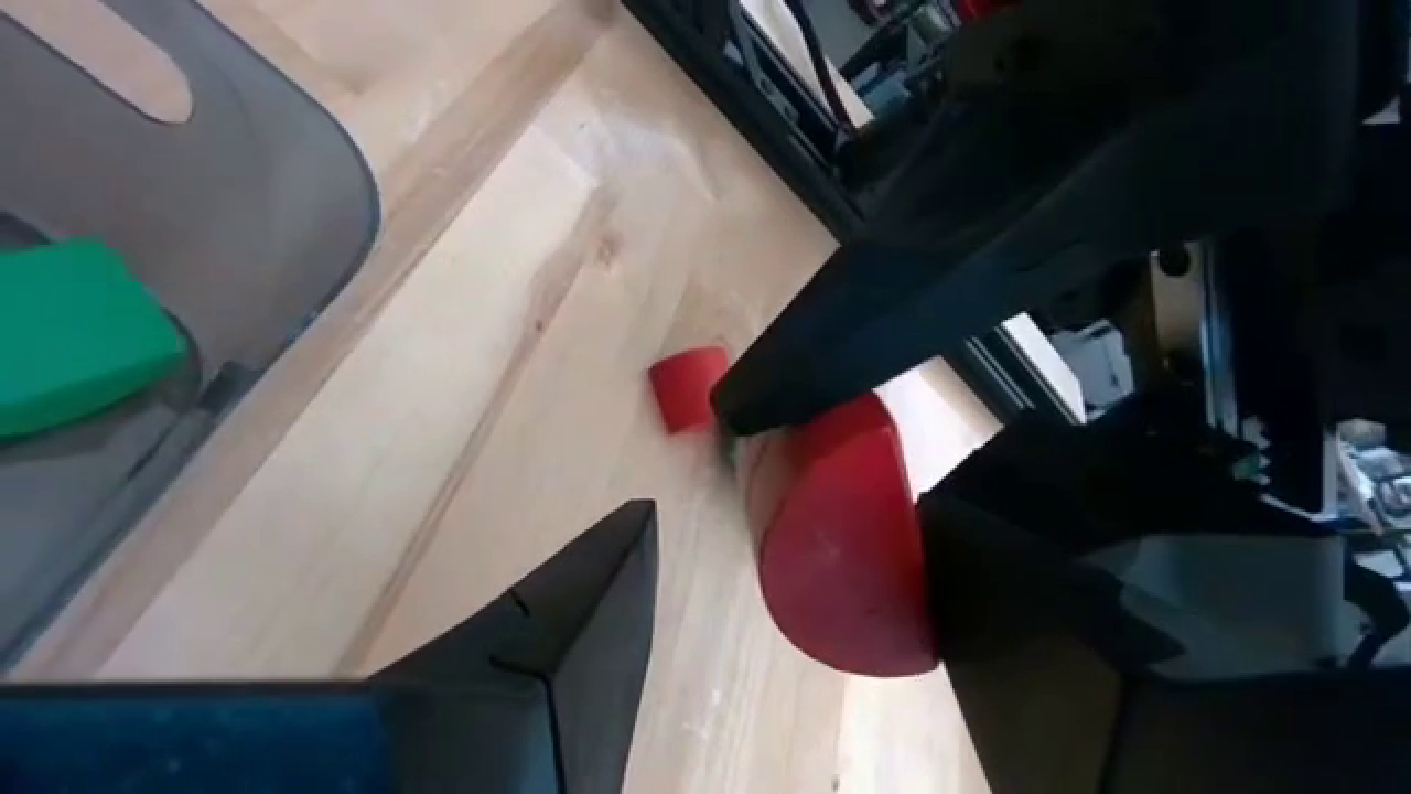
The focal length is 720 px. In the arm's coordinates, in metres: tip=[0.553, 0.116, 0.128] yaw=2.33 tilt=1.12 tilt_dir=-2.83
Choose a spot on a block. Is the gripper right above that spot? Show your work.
Block: at (841, 541)
Going straight down, the gripper lands at: (424, 667)
Error right in the image ≈ -0.002 m
Error up in the image ≈ -0.008 m (measured in the arm's xy plane; from this camera angle, the point appears above the landing spot)
Image right, in the arm's axes = (cos(yaw), sin(yaw)) = (cos(2.33), sin(2.33)) = (-0.688, 0.725)
Image up, in the arm's axes = (-sin(yaw), cos(yaw)) = (-0.725, -0.688)
Move = error right × image right + error up × image up = -0.002 × (-0.688, 0.725) + (-0.008) × (-0.725, -0.688) = (0.007, 0.004) m
Goal = tip + move = (0.553, 0.116) + (0.007, 0.004) = (0.560, 0.120) m
Length of the move = √(0.007² + 0.004²) = 0.008 m
Lined up (within 0.02 m)? 0.008 < 0.02, so yes
